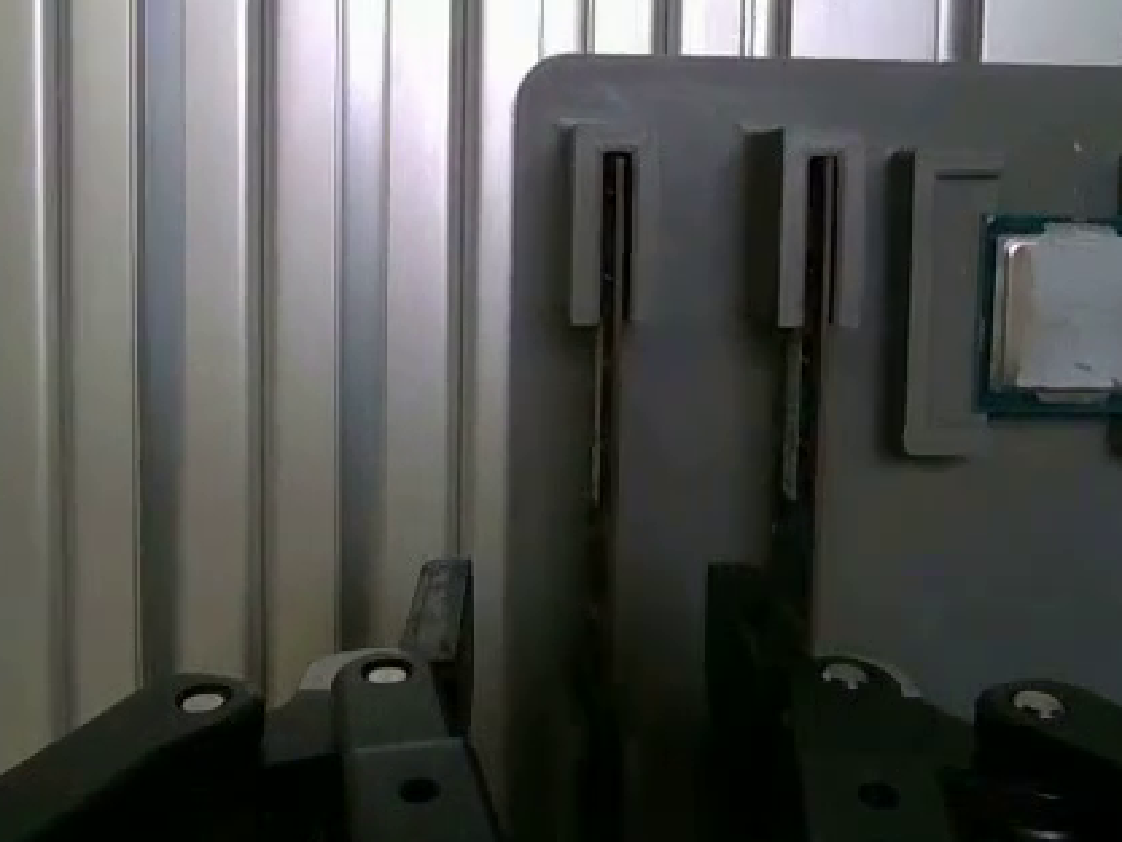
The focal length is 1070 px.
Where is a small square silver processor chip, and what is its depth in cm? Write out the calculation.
Position in the image: (1072, 340)
Endpoints: (1072, 405), (1079, 222)
Size in the image = √((1079 - 1072)² + (405 - 222)²) = 183 px
Physical size ≈ 3.4 cm
Depth = focal length × physical size / size in the image = 1070 × 3.4 / 183 = 19.9 cm
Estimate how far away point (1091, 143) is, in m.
0.206
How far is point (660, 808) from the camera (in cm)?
21.2
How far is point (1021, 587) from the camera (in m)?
0.212
